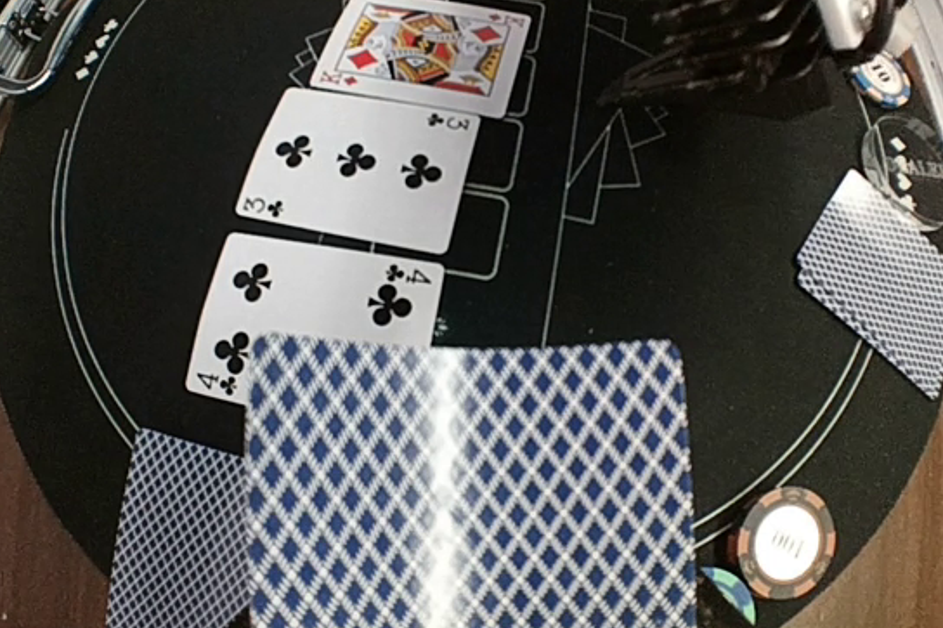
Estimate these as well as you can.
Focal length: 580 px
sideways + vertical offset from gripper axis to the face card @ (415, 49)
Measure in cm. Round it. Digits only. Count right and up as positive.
[-3, 8]
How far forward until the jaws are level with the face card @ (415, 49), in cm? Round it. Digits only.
19
